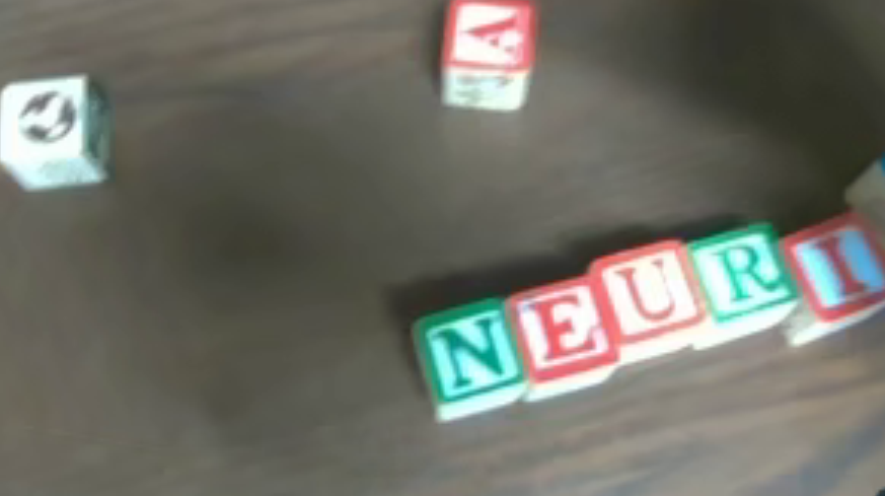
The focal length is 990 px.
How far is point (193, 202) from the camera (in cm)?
36.9
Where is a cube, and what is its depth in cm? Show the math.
Pixel: (50, 132)
Edge pixels: (53, 80), (53, 187)
Apparent size = 187 - 80 = 107 px
True size ≈ 3.9 cm
Distance from the camera = focal length * true size / apparent size = 990 * 3.9 / 107 = 36.1 cm
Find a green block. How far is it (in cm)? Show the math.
Pixel: (463, 342)
Edge pixels: (455, 308), (483, 408)
Apparent size = sqrt((483 - 455)^2 + (408 - 308)^2) = 104 px
True size ≈ 3.2 cm
Distance from the camera = focal length * true size / apparent size = 990 * 3.2 / 104 = 30.5 cm
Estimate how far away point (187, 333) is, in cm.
35.0
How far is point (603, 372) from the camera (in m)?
0.315
